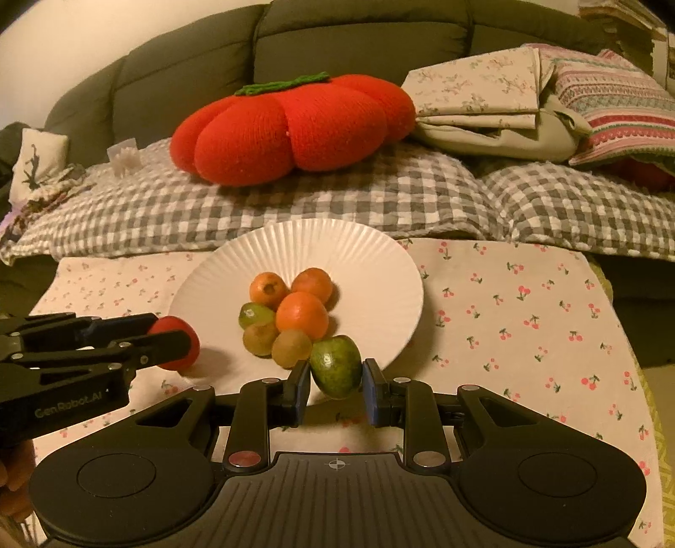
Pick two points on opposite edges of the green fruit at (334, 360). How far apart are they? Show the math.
Actual span ≈ 2.7 cm
Edges: (328, 338), (345, 397)
Span in pixels = sqrt((345 - 328)^2 + (397 - 338)^2) = 61 px
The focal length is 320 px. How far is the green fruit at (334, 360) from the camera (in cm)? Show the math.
Distance from the camera = focal length * actual span / span in pixels = 320 * 2.7 / 61 = 14.2 cm
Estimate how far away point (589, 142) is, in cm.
32.7
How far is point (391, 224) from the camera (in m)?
0.33
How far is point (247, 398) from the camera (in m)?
0.09
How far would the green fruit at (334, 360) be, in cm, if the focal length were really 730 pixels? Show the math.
Distance from the camera = focal length * actual span / span in pixels = 730 * 2.7 / 61 = 32.3 cm
